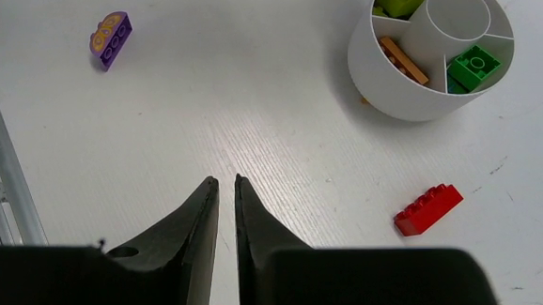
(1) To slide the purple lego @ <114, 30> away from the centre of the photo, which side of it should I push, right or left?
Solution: Right.
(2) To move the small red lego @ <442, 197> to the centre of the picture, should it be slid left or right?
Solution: Left.
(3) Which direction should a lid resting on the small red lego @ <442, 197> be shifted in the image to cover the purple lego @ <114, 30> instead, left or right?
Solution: Left.
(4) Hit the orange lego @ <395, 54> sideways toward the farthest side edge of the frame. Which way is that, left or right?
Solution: Left.
